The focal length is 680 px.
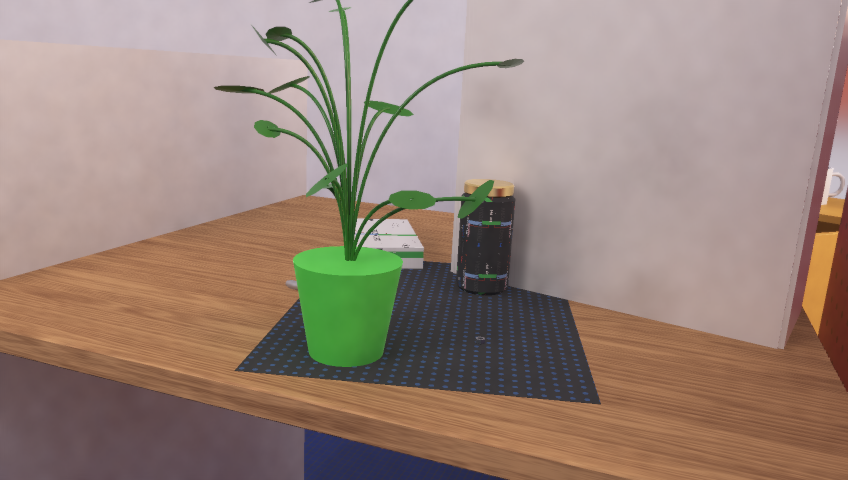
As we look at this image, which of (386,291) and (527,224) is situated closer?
(386,291)

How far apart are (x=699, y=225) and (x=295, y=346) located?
19.34 inches

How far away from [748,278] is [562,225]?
235 millimetres

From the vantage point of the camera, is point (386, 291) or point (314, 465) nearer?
point (386, 291)

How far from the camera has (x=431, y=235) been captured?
49.53 inches

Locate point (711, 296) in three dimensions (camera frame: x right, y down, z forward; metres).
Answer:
(0.345, 0.068, 0.820)

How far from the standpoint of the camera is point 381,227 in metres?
1.147

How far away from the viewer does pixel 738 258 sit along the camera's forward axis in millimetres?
796

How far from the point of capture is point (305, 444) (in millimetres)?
2009

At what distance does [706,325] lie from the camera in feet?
2.720

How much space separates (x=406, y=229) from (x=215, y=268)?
0.318 m

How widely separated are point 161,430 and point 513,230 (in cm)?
74.8

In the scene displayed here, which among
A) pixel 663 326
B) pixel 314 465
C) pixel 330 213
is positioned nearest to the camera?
pixel 663 326

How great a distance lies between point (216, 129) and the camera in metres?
1.265

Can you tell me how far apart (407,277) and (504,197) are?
19.3 centimetres

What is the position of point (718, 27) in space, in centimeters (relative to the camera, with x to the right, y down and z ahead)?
(33.1, -23.9, 76.6)

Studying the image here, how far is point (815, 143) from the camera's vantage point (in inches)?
28.92

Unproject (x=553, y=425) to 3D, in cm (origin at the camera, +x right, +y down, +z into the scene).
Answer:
(11.2, 16.0, 58.9)

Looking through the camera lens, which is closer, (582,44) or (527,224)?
(582,44)

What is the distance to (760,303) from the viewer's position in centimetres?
79.0

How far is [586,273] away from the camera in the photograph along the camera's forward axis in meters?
0.905

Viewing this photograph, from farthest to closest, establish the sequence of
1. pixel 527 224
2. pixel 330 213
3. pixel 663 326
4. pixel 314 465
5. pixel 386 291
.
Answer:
pixel 314 465 > pixel 330 213 > pixel 527 224 > pixel 663 326 > pixel 386 291

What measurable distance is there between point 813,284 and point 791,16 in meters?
0.782
